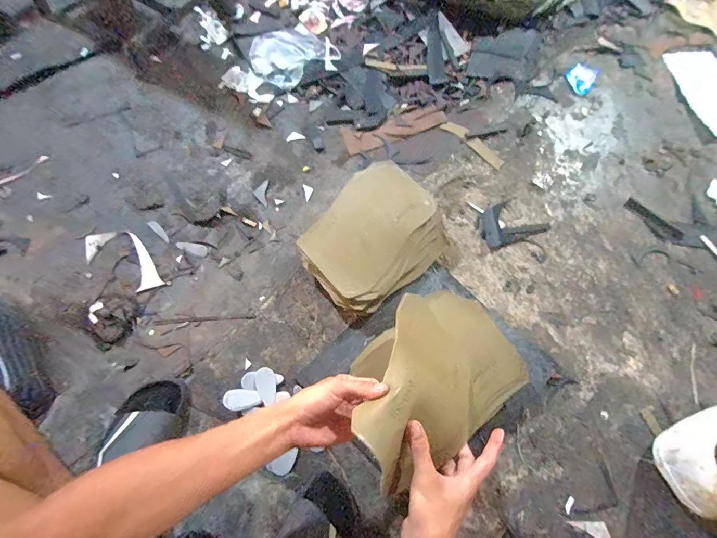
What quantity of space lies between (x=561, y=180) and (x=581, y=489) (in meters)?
0.58

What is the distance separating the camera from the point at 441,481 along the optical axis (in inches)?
14.52

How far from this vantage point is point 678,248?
68.1cm

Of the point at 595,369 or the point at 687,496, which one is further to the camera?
the point at 595,369

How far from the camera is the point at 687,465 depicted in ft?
1.59

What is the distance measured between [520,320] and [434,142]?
0.43 meters

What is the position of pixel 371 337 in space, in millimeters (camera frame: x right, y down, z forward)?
(23, 122, 610)

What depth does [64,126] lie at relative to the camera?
0.89 m

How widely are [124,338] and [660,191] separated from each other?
3.769 feet

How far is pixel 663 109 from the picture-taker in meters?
0.81

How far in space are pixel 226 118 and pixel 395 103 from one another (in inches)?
17.41

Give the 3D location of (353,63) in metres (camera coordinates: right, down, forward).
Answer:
(-0.013, -0.548, 0.913)

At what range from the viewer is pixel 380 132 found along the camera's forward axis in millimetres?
855

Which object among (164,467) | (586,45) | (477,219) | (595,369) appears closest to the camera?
(164,467)

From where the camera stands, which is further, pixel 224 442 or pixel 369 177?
pixel 369 177

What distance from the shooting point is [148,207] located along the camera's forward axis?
0.79m

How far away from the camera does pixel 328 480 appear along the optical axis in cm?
53.4

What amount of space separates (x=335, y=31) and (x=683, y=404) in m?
1.14

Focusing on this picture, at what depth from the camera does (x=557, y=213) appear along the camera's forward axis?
72.0 cm

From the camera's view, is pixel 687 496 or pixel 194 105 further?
pixel 194 105

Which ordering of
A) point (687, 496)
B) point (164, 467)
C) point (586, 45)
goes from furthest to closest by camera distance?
point (586, 45)
point (687, 496)
point (164, 467)

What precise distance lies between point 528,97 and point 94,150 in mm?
1080

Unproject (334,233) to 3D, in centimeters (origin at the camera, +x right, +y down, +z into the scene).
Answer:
(-4.5, -6.6, 64.3)
